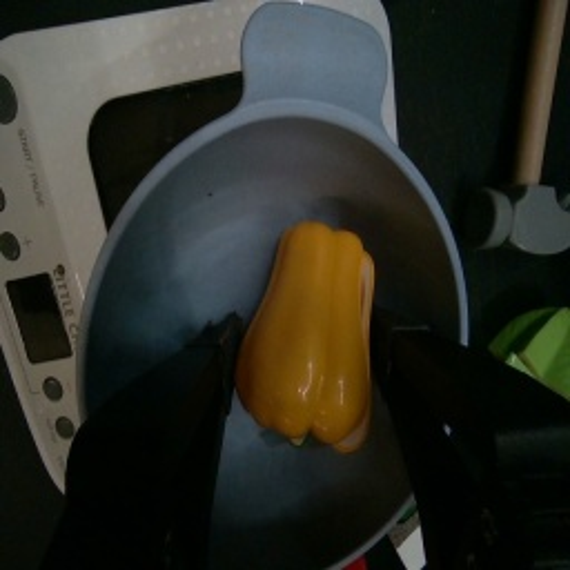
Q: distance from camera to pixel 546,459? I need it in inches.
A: Its depth is about 3 inches.
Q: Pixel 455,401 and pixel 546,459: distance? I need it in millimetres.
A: About 19 millimetres apart.
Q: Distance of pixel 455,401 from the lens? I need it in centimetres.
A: Close to 8 centimetres.
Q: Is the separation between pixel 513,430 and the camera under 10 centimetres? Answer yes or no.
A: Yes
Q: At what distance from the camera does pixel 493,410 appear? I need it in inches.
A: Estimated at 3 inches.
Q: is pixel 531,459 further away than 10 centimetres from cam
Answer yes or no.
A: No
